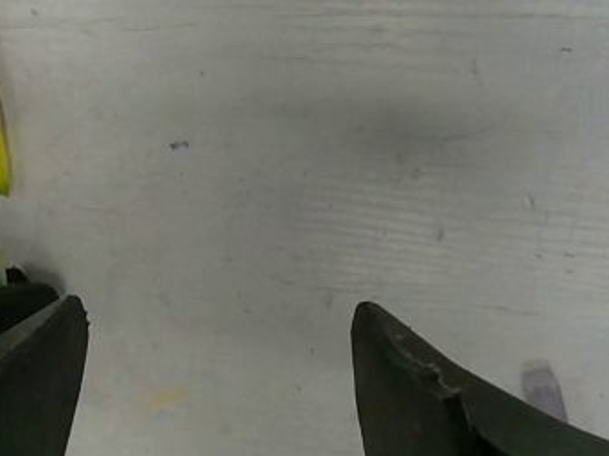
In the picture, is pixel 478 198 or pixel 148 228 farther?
pixel 148 228

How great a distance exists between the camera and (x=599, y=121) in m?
0.219

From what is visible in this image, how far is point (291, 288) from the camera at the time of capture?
0.259 metres

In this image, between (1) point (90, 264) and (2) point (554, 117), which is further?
(1) point (90, 264)

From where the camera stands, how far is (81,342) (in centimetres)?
14.8

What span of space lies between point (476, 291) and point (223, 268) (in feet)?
0.299

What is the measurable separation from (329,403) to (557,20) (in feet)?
0.507

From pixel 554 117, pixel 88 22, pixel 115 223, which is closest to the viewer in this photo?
pixel 554 117

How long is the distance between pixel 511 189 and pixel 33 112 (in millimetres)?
175

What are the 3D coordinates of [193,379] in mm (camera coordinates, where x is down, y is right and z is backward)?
(62, -45, -282)

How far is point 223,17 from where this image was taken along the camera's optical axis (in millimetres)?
235

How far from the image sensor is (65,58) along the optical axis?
0.252m

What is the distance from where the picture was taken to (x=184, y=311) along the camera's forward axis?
0.273 metres

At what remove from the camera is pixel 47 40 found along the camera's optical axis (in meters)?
0.251

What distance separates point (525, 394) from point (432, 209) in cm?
7.4

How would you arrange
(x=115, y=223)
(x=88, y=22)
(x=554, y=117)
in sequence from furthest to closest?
1. (x=115, y=223)
2. (x=88, y=22)
3. (x=554, y=117)

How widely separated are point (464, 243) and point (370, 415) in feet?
0.383

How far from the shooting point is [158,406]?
29.0 centimetres

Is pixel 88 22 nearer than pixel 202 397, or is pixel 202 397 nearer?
pixel 88 22

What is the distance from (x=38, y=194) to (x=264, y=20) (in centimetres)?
11.5

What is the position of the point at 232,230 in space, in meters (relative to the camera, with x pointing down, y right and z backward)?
(0.001, -0.027, -0.258)

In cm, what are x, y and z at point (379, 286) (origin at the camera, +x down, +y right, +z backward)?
(2.1, 2.6, -25.1)

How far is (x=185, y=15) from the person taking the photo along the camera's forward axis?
237 millimetres
